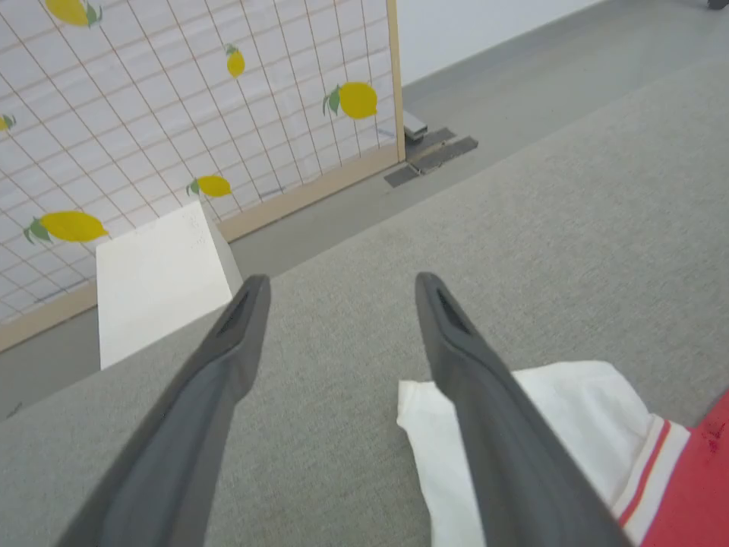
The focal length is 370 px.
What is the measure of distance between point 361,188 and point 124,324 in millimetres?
582

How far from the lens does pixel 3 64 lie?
0.414 m

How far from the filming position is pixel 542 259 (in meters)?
0.280

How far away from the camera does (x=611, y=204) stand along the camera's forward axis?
11.95 inches

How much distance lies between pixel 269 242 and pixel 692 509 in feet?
2.577

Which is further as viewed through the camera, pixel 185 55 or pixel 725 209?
pixel 185 55

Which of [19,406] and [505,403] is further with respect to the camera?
[19,406]

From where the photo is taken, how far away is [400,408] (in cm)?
22.0

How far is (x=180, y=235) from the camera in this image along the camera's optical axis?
2.165ft

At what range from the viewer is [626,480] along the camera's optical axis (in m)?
0.194

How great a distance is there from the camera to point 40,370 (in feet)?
2.313

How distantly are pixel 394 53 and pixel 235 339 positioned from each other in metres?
0.769

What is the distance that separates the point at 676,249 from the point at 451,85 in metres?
0.951

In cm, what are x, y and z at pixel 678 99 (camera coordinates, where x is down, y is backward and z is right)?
(-18.0, -39.0, 32.4)

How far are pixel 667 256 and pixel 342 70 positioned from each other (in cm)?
60.1

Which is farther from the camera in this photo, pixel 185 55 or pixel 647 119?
pixel 185 55

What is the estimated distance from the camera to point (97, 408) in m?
0.257

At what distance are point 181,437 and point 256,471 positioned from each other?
0.593ft

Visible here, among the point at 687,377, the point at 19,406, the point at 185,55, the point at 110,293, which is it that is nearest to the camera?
the point at 687,377

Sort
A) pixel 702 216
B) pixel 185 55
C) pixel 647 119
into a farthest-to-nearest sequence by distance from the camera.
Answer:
pixel 185 55 → pixel 647 119 → pixel 702 216

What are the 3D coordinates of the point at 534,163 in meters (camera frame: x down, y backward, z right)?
(-0.105, -0.361, 0.160)

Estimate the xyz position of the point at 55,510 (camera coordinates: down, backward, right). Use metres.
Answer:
(0.153, -0.214, -0.198)

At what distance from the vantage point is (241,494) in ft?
0.683
